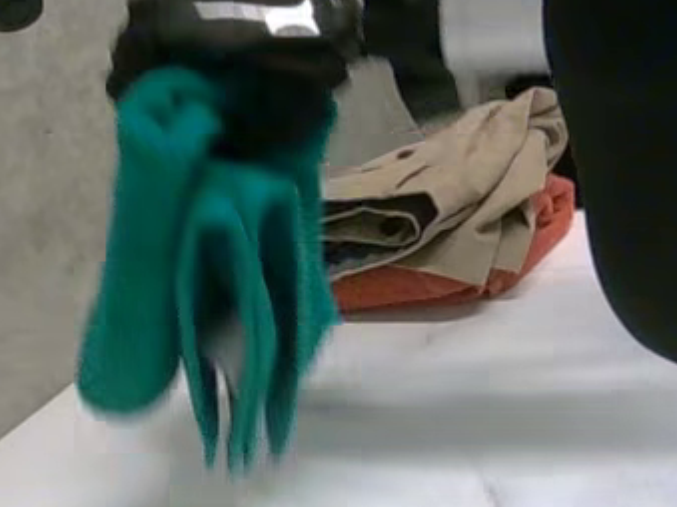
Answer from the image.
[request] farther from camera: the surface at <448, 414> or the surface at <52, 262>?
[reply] the surface at <52, 262>
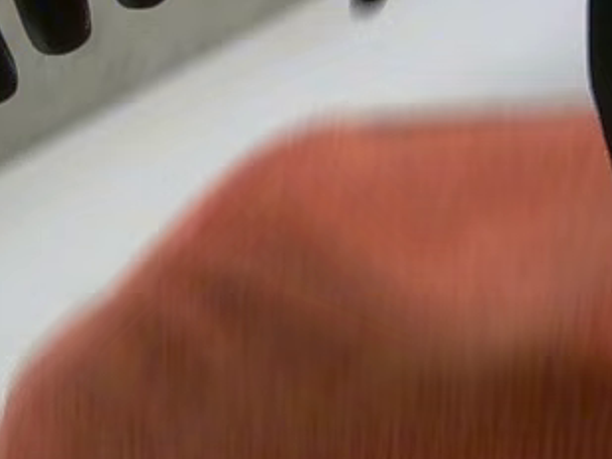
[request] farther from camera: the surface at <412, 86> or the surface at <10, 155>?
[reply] the surface at <10, 155>
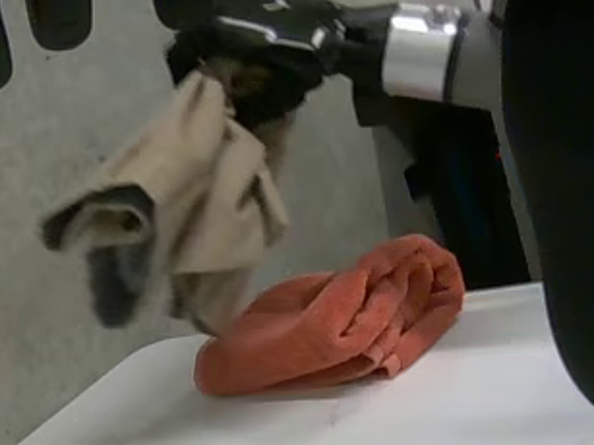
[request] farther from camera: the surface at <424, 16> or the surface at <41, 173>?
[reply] the surface at <41, 173>
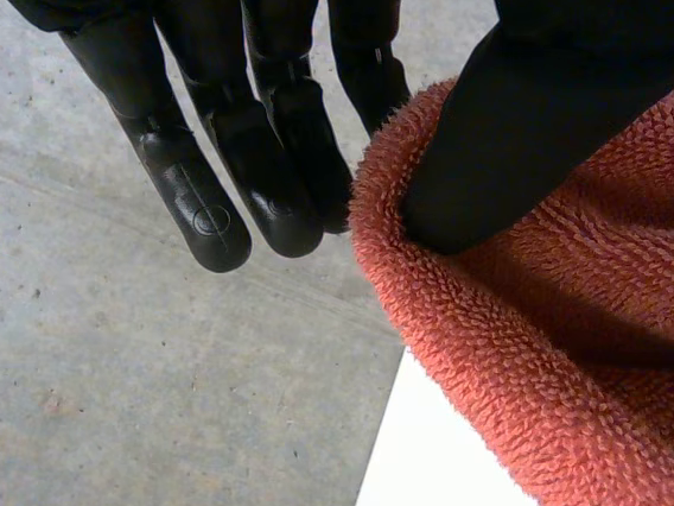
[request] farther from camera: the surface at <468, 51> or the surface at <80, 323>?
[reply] the surface at <468, 51>
